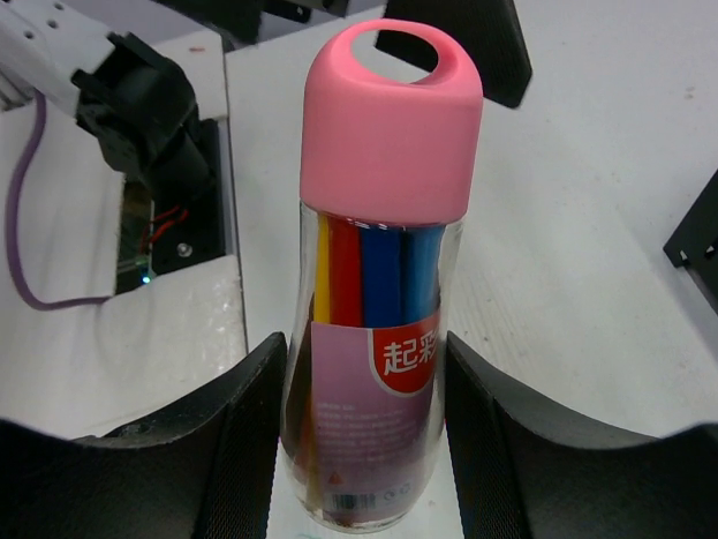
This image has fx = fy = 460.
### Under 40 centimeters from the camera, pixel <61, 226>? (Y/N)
N.

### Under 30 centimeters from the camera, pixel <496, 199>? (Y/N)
N.

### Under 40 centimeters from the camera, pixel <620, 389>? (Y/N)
Y.

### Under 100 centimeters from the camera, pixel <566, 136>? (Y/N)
Y.

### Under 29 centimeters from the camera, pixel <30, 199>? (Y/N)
N.

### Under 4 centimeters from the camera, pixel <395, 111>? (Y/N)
N.

